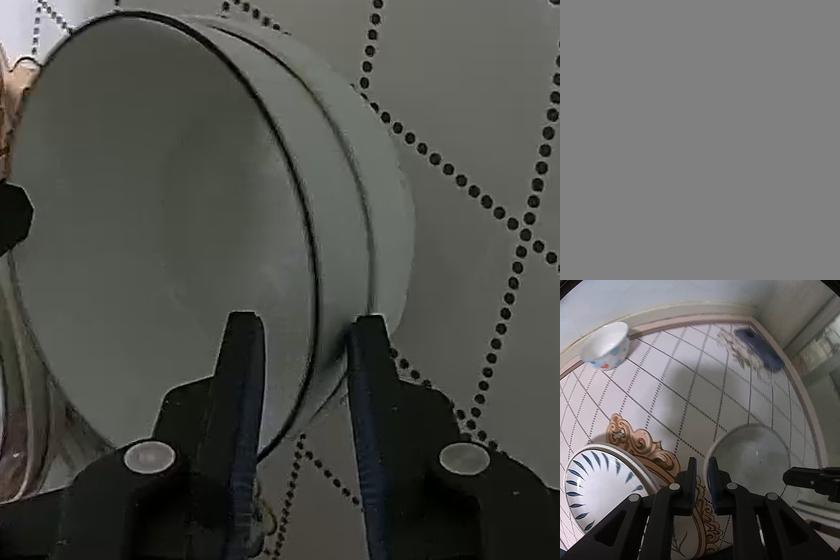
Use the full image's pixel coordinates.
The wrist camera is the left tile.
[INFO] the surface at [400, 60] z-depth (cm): 17.6
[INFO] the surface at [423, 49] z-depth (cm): 17.1
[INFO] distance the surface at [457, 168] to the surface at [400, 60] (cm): 3.5
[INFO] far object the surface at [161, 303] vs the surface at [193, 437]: surface at [161, 303]
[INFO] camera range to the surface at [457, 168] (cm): 17.5
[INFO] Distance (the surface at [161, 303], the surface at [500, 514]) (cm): 12.8
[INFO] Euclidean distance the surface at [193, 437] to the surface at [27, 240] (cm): 10.7
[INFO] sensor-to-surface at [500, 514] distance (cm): 6.8
